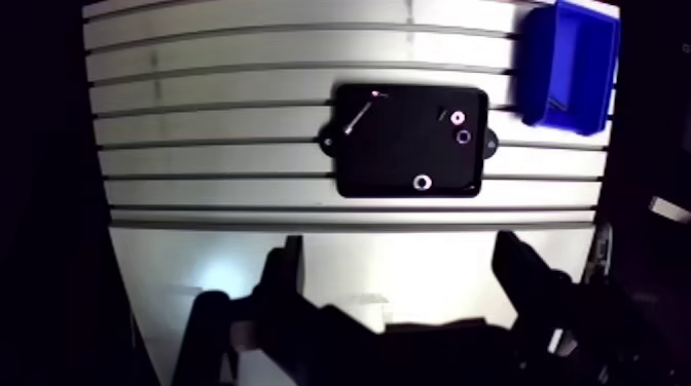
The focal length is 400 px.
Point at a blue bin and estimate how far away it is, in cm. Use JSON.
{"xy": [534, 64], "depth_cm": 44.3}
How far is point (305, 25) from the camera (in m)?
0.471
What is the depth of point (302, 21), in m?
0.463
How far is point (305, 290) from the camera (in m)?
0.596
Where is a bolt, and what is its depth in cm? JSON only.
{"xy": [356, 117], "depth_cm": 49.5}
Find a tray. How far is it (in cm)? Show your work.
Position in the image: (401, 159)
Endpoints: (407, 84), (407, 197)
Apparent size = 197 - 84 = 113 px
Physical size ≈ 15.2 cm
Distance = focal length · physical size / apparent size = 400 · 15.2 / 113 = 53.8 cm
